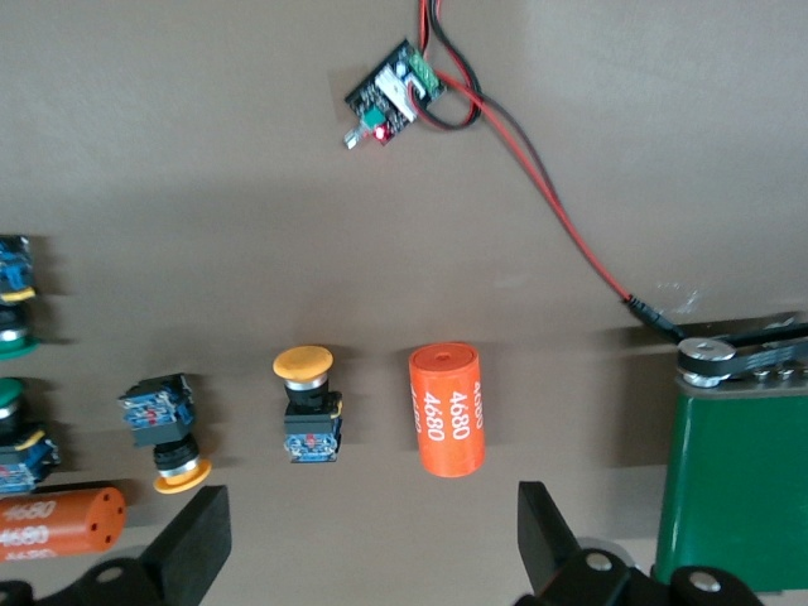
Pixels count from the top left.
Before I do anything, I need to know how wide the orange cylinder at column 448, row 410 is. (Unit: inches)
Just about 1.8 in.

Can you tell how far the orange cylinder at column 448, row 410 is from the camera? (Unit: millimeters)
It's 311 mm away.

